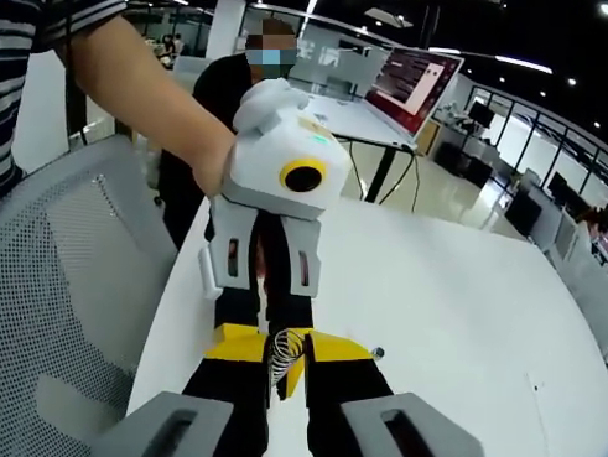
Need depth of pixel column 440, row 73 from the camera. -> 19 inches.
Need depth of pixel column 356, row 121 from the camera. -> 23 inches.
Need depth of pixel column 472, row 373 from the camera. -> 11 inches.
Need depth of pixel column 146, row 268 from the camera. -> 10 inches.
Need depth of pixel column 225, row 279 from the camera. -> 6 inches.
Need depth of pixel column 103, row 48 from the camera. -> 6 inches.
